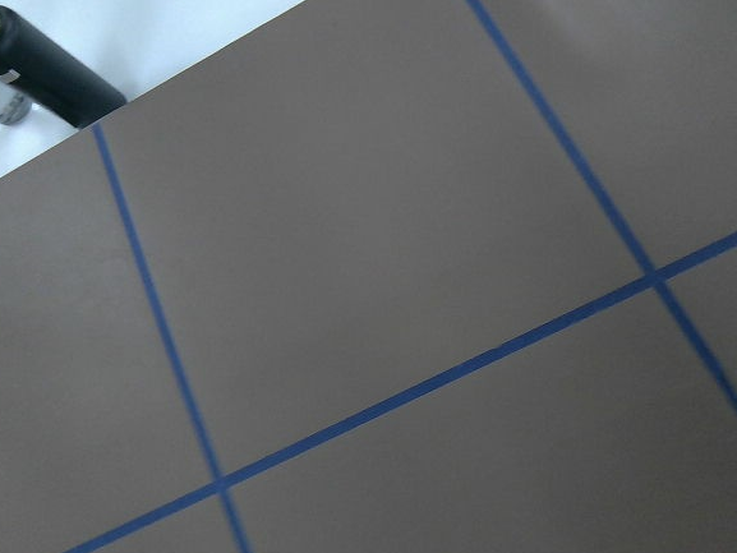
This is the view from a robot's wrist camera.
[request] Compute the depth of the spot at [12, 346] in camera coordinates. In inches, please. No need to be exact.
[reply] It's 23 in away.
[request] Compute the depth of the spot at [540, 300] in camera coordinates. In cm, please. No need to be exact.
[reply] It's 47 cm away.
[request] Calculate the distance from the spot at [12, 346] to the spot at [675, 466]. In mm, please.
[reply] Around 604 mm, point to point.
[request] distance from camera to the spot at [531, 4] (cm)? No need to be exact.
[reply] About 53 cm.
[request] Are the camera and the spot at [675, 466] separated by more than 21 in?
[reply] nope
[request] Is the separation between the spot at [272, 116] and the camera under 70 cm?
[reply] yep
